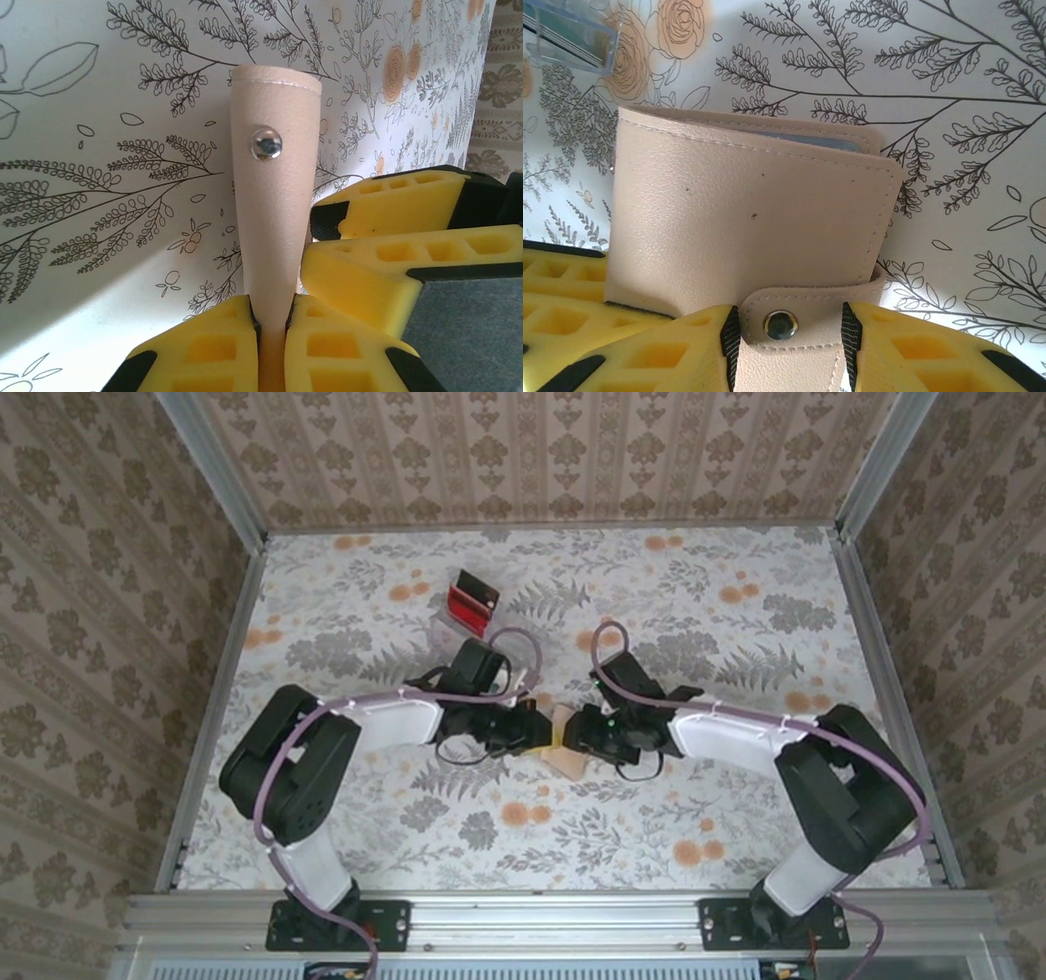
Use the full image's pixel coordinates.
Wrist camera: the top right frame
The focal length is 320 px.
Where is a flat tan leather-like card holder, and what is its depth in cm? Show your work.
Location: (743, 221)
Opposite edges: (610, 242), (878, 265)
Size in pixels = sqrt((878 - 610)^2 + (265 - 242)^2) = 269 px
True size: about 7.9 cm
Distance = focal length * true size / size in pixels = 320 * 7.9 / 269 = 9.4 cm
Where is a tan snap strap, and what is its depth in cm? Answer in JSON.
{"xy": [819, 319], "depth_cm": 9.2}
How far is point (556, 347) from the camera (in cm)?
7.4
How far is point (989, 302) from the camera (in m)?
0.09
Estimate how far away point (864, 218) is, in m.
0.08
